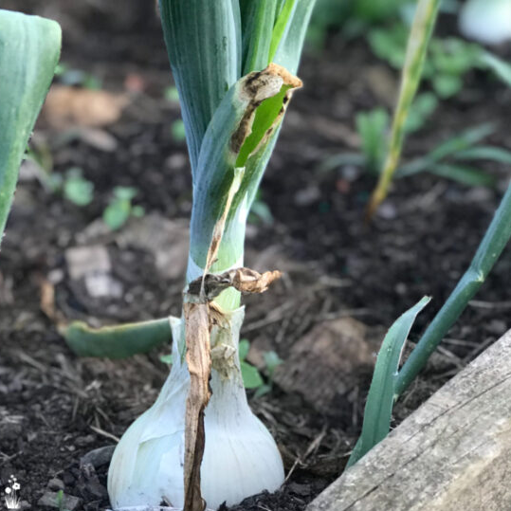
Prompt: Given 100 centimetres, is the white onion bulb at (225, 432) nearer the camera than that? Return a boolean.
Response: true

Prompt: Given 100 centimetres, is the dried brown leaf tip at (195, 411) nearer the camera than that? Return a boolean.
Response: true

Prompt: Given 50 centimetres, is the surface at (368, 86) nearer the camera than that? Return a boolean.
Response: false

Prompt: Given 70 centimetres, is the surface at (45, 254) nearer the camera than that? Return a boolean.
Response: false

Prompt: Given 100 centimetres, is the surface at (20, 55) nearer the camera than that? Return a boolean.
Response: true

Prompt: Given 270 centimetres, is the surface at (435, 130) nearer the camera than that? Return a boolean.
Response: true

